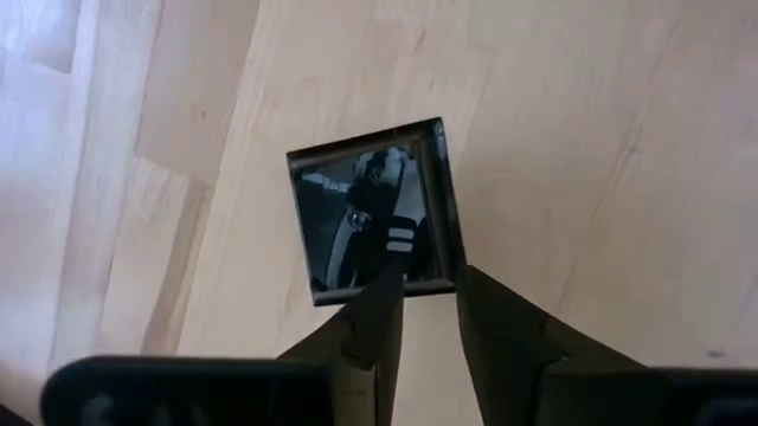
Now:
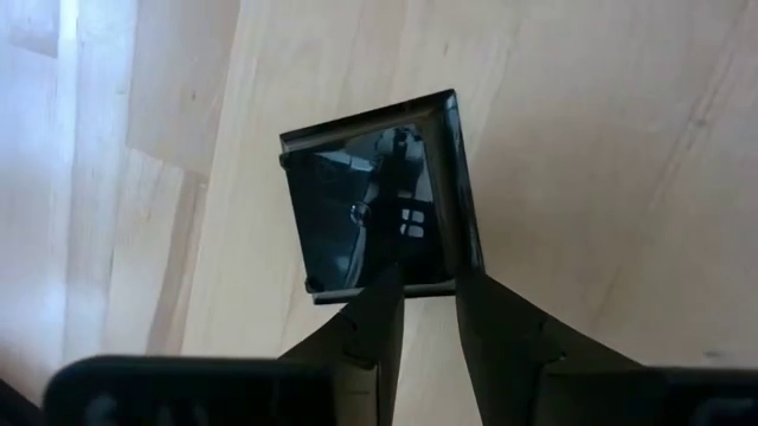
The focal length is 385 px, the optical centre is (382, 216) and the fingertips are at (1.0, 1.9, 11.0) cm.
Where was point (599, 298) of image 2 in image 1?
[560, 294]
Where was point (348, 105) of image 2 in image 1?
[348, 129]
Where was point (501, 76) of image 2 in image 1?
[477, 108]
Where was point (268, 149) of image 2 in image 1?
[273, 164]
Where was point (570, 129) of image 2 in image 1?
[533, 153]
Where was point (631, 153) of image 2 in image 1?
[581, 173]
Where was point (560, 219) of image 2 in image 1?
[527, 227]
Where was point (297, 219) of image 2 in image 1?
[303, 226]
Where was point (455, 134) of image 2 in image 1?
[442, 154]
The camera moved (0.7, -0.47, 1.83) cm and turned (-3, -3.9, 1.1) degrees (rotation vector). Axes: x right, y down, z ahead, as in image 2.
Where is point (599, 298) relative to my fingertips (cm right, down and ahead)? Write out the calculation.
In image 1: (560, 294)
Lens distortion: small
Corrected for the turn = (560, 294) rotated by (3, 3.9, -1.1) degrees = (592, 272)
Parallax in y = 272 - 298 = -26 px
Pixels from centre = 272 - 216 = 56 px
Depth = (focal length * move down - pixels from centre * move ahead) / parallax = (385 * (-0.47) - 56 * 1.83) / (-26) = (-180.95 - 102.48) / (-26) = -283.43 / (-26) = 10.9 cm
Right of the camera = (x - centre x) * depth / focal length = (599 - 382) * 10.9 / 385 = 6.1 cm
Down from the camera = (y - centre y) * depth / focal length = (298 - 216) * 10.9 / 385 = 2.3 cm
From the fingertips = (right, down, depth) - fingertips = (6.1, 2.3, 10.9) - (1.0, 1.9, 11.0) = (5.1, 0.4, -0.1) cm
Between the fingers? no
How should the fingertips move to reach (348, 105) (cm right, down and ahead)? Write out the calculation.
In image 1: (348, 129)
Lens distortion: small
Corrected for the turn = (348, 129) rotated by (3, 3.9, -1.1) degrees = (372, 108)
Parallax in x = 372 - 348 = 24 px
Pixels from centre = 372 - 382 = -10 px
Depth = (focal length * move right - pixels from centre * move ahead) / parallax = (385 * 0.7 - (-10) * 1.83) / 24 = (269.5 - (-18.3)) / 24 = 287.8 / 24 = 12.0 cm
Right of the camera = (x - centre x) * depth / focal length = (348 - 382) * 12.0 / 385 = -1.1 cm
Down from the camera = (y - centre y) * depth / focal length = (105 - 216) * 12.0 / 385 = -3.5 cm
From the fingertips = (right, down, depth) - fingertips = (-1.1, -3.5, 12.0) - (1.0, 1.9, 11.0) = (-2.1, -5.4, 1.0) cm
Between the fingers? no
